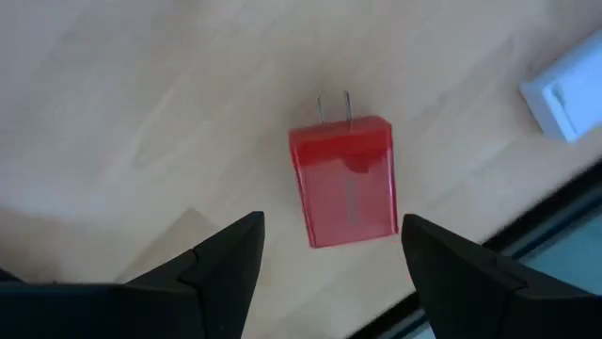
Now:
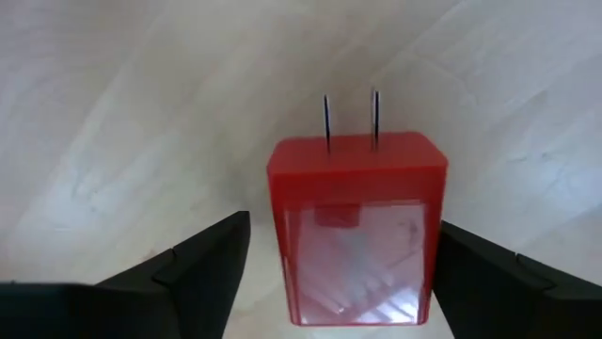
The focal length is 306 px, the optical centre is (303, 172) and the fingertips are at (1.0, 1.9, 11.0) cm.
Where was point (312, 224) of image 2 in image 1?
[317, 173]
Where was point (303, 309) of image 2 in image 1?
[317, 234]
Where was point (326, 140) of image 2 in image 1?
[319, 123]
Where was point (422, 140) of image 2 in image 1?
[376, 121]
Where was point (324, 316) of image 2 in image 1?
[332, 238]
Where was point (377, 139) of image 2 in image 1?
[350, 122]
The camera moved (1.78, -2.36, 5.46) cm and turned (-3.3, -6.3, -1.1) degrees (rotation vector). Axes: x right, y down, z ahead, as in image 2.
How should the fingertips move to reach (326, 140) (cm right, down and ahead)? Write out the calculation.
In image 1: (319, 123)
Lens distortion: small
With the camera's turn undone = (319, 123) rotated by (3.3, 6.3, 1.1) degrees = (355, 105)
Shift in y = 105 − 140 = -35 px
Pixels from centre = 105 − 172 = -67 px
Depth = (focal length × move down − pixels from centre × move ahead) ÷ shift = (306 × (-2.36) − (-67) × 5.46) ÷ (-35) = (-722.16 − (-365.82)) ÷ (-35) = -356.34 ÷ (-35) = 10.2 cm
Right of the camera = (x − centre x) × depth ÷ focal length = (326 − 303) × 10.2 ÷ 306 = 0.8 cm
Down from the camera = (y − centre y) × depth ÷ focal length = (140 − 172) × 10.2 ÷ 306 = -1.1 cm
From the fingertips = (right, down, depth) − fingertips = (0.8, -1.1, 10.2) − (1.0, 1.9, 11.0) = (-0.2, -3.0, -0.8) cm
Would closing now pinch that exact spot? no
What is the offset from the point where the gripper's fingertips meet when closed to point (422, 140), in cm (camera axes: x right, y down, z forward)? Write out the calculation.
In image 1: (376, 121)
Lens distortion: small
With the camera's turn undone = (376, 121) rotated by (3.3, 6.3, 1.1) degrees = (415, 102)
Shift in y = 102 − 140 = -38 px
Pixels from centre = 102 − 172 = -70 px
Depth = (focal length × move down − pixels from centre × move ahead) ÷ shift = (306 × (-2.36) − (-70) × 5.46) ÷ (-38) = (-722.16 − (-382.2)) ÷ (-38) = -339.96 ÷ (-38) = 8.9 cm
Right of the camera = (x − centre x) × depth ÷ focal length = (422 − 303) × 8.9 ÷ 306 = 3.5 cm
Down from the camera = (y − centre y) × depth ÷ focal length = (140 − 172) × 8.9 ÷ 306 = -0.9 cm
From the fingertips = (right, down, depth) − fingertips = (3.5, -0.9, 8.9) − (1.0, 1.9, 11.0) = (2.5, -2.8, -2.1) cm
Would closing now pinch that exact spot? no
